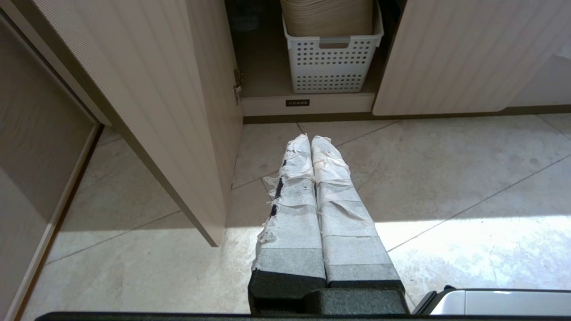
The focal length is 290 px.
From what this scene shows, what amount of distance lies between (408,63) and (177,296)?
80.3cm

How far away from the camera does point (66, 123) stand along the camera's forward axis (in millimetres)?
816

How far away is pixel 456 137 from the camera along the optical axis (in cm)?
91.4

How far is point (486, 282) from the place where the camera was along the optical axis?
0.677m

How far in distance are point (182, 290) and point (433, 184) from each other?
720mm

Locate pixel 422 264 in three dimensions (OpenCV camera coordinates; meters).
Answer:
(0.331, 0.243, 0.705)

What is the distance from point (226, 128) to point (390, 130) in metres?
0.533

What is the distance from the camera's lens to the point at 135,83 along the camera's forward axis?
0.304 meters

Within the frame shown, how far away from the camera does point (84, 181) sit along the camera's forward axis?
856 millimetres

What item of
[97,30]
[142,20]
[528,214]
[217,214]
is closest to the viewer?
[97,30]

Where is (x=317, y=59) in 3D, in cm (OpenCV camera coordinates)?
(8.8, -29.2, 81.1)

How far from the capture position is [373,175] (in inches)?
33.26

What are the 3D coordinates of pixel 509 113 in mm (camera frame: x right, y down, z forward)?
(734, -169, 948)

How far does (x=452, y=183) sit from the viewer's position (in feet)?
2.705

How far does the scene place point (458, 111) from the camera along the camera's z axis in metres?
0.898

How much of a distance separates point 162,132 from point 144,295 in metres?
0.503

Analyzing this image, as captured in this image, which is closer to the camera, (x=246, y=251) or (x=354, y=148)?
(x=246, y=251)

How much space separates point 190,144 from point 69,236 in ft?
1.845

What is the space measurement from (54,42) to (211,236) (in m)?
0.455

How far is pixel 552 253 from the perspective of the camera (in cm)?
71.0

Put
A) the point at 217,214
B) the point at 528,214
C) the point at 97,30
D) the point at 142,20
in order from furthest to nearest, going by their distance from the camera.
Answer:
the point at 528,214 > the point at 217,214 > the point at 142,20 > the point at 97,30

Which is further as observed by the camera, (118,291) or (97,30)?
(118,291)

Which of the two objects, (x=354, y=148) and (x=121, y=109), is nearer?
(x=121, y=109)
